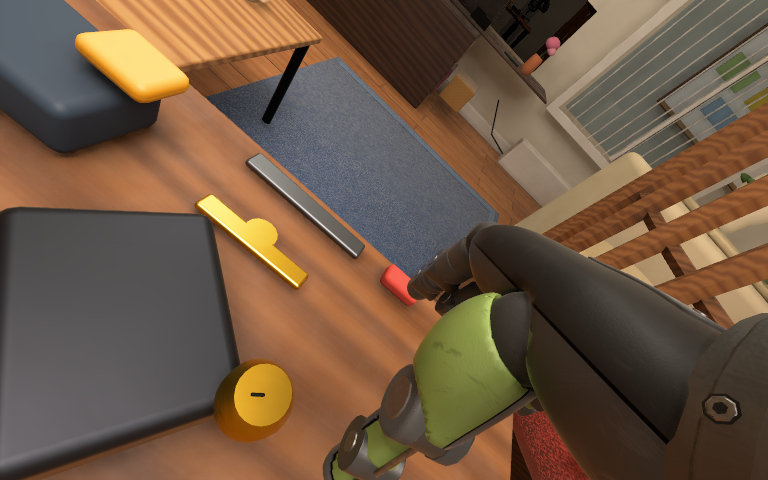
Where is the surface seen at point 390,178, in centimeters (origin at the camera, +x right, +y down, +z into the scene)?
(3.8, -36.4, 197.6)

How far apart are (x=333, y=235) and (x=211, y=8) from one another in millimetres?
998

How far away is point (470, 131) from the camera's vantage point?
132.13 inches

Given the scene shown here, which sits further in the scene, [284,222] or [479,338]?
[284,222]

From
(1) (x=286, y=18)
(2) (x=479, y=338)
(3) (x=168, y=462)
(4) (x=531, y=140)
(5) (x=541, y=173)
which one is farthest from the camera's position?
(4) (x=531, y=140)

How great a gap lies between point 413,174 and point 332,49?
1155 millimetres

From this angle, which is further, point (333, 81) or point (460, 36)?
point (460, 36)

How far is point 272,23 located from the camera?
113.2 centimetres

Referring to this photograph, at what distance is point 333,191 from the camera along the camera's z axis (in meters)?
1.609

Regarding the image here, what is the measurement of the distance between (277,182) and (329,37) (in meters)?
2.621

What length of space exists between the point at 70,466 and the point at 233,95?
1.671 metres

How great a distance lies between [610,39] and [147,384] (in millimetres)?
3758

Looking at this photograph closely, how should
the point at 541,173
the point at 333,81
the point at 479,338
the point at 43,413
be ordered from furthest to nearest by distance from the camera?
1. the point at 541,173
2. the point at 333,81
3. the point at 43,413
4. the point at 479,338

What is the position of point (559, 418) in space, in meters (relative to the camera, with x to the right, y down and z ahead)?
(0.034, 0.034, 0.064)

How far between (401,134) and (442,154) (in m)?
0.447

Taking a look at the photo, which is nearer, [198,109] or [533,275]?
[533,275]

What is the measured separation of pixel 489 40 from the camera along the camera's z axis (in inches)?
99.43

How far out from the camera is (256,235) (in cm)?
31.3

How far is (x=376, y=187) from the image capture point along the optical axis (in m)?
1.842

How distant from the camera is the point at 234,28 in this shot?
98.5 cm

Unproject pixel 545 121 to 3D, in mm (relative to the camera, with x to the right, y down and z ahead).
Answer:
(1602, -1175, 3309)

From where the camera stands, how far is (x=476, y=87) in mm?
2849

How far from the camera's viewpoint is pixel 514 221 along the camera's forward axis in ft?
9.254
